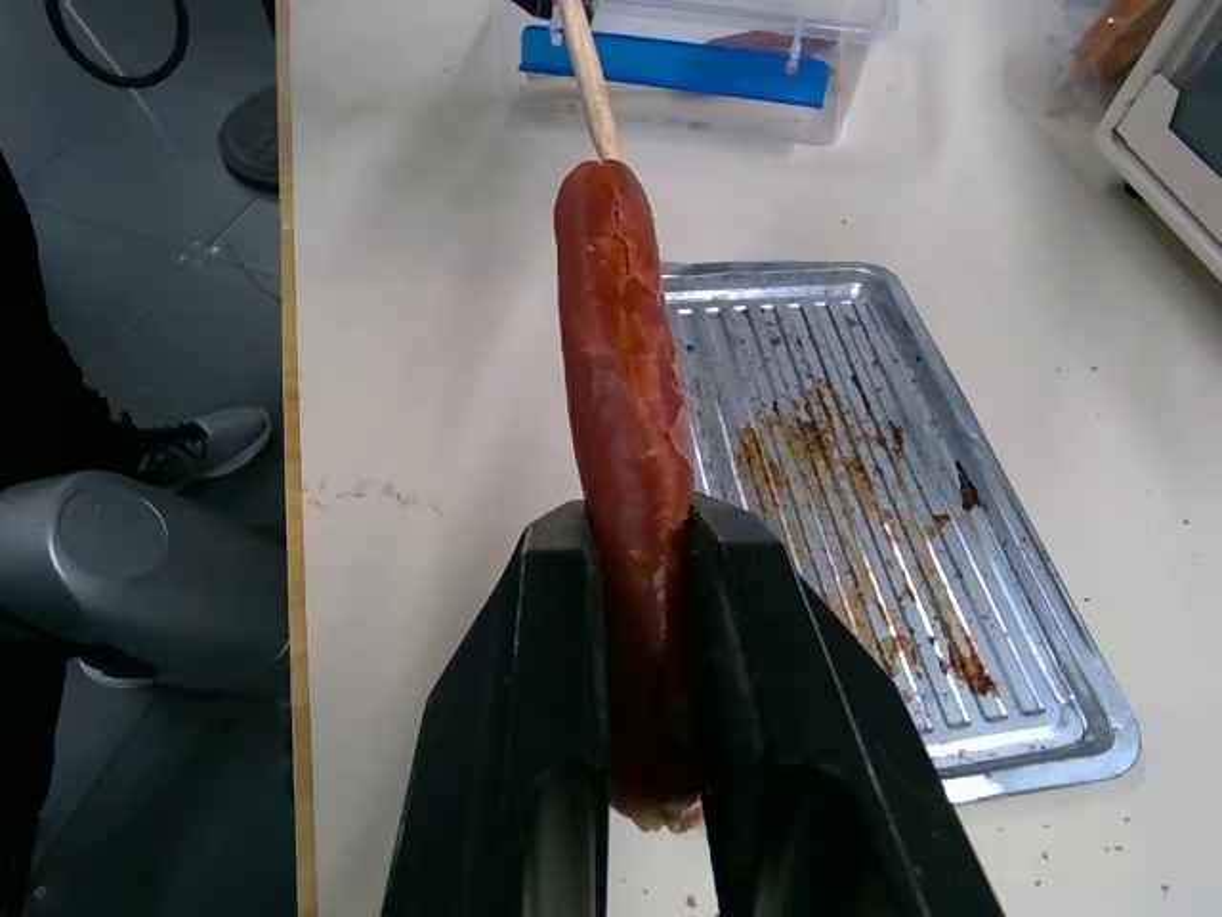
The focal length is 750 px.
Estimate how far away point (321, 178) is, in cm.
35.7
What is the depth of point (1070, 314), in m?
0.321
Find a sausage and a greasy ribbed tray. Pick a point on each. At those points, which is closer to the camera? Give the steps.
Sausage: at (621, 367), depth ≈ 9.2 cm
Greasy ribbed tray: at (833, 425), depth ≈ 28.5 cm
Comparison: 9.2 < 28.5
Answer: sausage
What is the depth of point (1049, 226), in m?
0.353
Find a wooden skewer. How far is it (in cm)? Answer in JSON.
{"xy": [596, 104], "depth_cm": 13.4}
